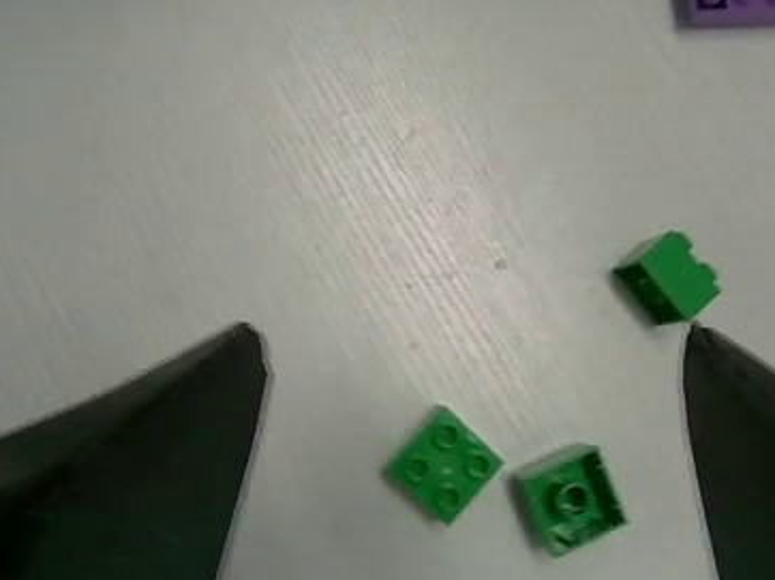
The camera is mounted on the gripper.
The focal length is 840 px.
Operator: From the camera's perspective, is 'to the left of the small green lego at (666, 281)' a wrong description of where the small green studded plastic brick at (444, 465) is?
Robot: No.
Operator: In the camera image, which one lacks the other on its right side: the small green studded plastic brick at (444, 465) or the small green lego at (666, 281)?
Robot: The small green lego.
